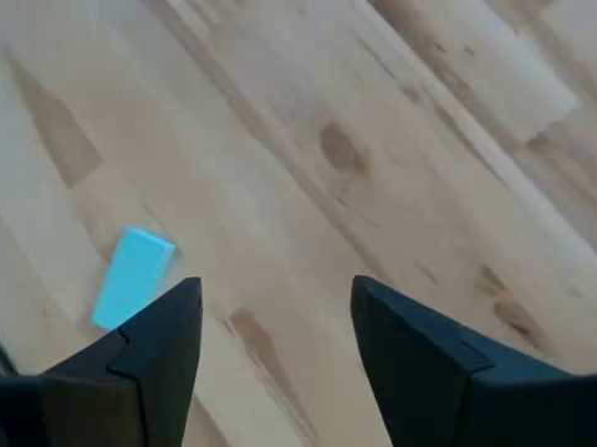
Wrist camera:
Q: gripper axis vs the bar at (132, 276): inside 4 cm? Return JSON.
A: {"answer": false}
Q: Say the depth of the bar at (132, 276). I need it in centimetres. Return JSON.
A: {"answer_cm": 23.7}
